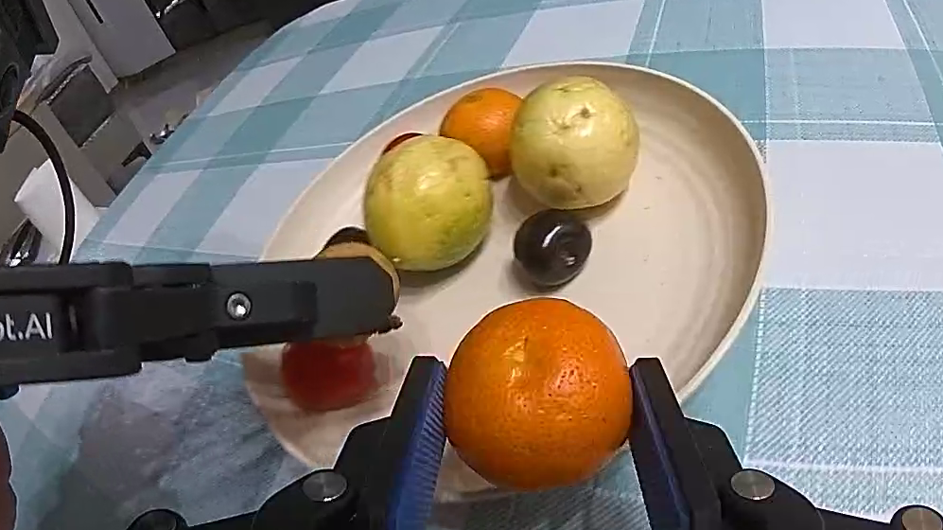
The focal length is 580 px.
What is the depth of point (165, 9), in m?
2.264
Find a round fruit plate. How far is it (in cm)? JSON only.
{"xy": [673, 265], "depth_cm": 19.0}
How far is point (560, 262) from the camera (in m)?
0.189
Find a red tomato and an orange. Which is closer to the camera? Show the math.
Red tomato: pixel (326, 376), depth ≈ 17.5 cm
Orange: pixel (536, 380), depth ≈ 10.6 cm
Depths: 10.6 < 17.5
Answer: orange
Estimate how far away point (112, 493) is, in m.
0.193
